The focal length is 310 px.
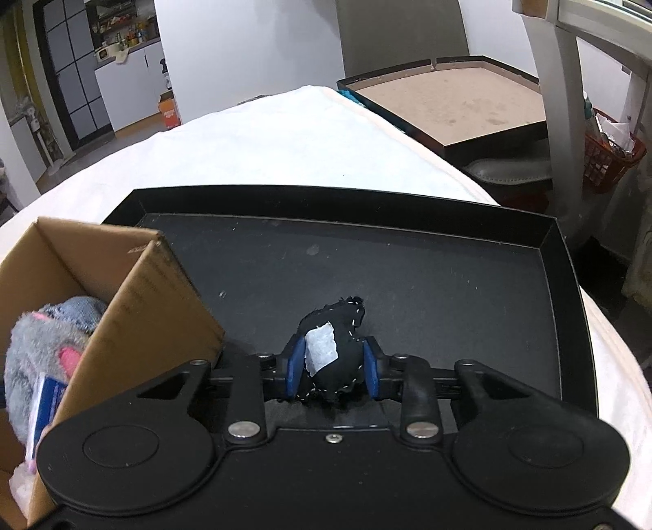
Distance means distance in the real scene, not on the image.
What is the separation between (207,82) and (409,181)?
1318 millimetres

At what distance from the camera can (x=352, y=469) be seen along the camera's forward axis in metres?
0.050

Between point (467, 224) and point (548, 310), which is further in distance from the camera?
point (467, 224)

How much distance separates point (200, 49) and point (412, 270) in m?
1.422

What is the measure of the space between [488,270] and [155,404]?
0.681 ft

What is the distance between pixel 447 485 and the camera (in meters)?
0.043

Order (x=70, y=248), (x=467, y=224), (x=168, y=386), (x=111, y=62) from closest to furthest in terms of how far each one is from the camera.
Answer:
(x=168, y=386)
(x=70, y=248)
(x=467, y=224)
(x=111, y=62)

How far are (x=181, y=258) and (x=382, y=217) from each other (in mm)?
167

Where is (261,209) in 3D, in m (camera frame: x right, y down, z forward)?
(-0.059, -0.050, 0.247)

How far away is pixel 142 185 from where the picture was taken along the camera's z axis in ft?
1.166

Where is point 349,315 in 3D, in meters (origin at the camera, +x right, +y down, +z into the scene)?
(0.009, 0.022, 0.146)

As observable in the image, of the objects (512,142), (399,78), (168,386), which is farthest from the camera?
(399,78)

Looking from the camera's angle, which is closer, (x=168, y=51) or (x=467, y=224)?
(x=467, y=224)

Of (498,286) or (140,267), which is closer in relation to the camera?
(140,267)

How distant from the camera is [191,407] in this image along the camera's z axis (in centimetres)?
6.9

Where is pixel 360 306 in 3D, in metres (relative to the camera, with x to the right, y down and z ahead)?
(0.015, 0.019, 0.152)

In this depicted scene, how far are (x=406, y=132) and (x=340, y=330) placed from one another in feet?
1.005

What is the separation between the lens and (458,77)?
19.79 inches

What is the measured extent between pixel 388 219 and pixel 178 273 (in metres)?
0.155

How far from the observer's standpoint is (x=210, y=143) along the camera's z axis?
40.7 cm

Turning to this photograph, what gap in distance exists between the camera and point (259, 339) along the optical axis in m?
0.180

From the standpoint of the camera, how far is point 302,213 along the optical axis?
0.239 m

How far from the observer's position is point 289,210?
0.240 meters
